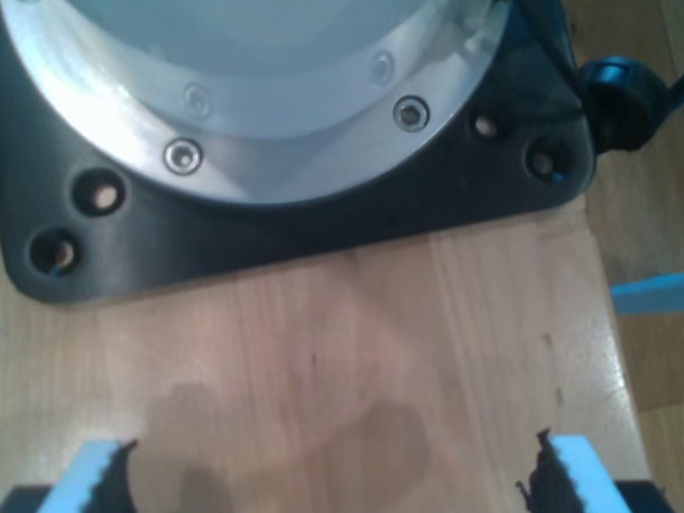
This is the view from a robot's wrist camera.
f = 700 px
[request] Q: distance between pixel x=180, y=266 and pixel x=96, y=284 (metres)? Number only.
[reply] 0.020
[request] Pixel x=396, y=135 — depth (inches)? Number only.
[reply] 6.0
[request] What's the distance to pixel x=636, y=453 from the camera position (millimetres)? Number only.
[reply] 174
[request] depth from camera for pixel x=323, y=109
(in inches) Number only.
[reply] 4.5
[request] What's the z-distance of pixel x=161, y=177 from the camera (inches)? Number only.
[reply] 6.1
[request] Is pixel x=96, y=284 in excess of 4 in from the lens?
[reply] Yes.
